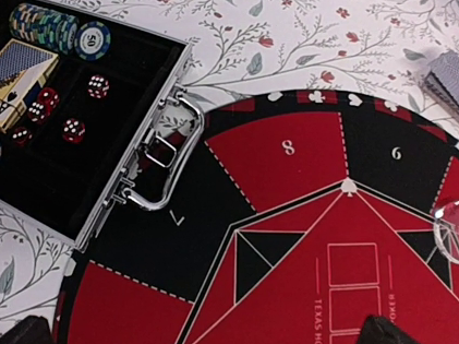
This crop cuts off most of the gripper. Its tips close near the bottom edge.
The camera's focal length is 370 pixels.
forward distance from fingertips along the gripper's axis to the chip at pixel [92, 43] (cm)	29.2
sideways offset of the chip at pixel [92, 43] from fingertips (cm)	left by 11.0
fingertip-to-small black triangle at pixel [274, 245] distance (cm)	20.2
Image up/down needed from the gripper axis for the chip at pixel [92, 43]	up
